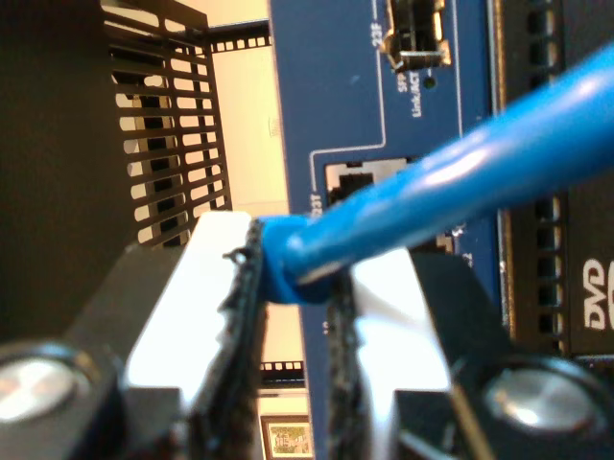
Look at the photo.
Prompt: camera-to-spot at pixel 20,222 minus camera-to-port at 359,181?
Response: 137 millimeters

Prompt: The blue switch at 344,87 and the black vented panel at 168,126: which one is nearer to the camera?
Response: the blue switch

Prompt: Find the distance between the spot at pixel 336,18 and the blue switch at 344,87.
Response: 14 millimeters

